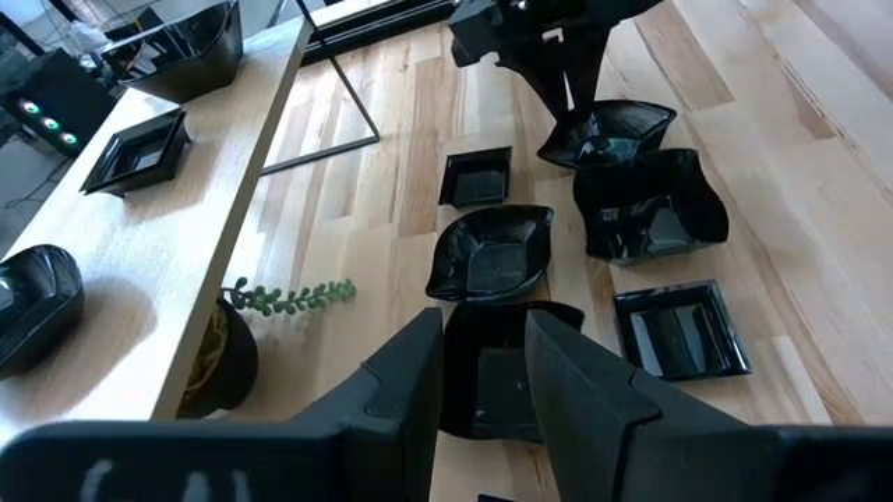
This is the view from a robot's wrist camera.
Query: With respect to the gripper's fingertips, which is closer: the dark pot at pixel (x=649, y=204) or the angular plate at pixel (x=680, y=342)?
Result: the angular plate
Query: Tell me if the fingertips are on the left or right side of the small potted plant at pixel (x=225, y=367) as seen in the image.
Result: right
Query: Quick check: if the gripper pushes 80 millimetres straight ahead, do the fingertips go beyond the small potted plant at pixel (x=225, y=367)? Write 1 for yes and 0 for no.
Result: 0
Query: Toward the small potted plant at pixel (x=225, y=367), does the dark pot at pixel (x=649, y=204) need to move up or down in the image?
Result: down
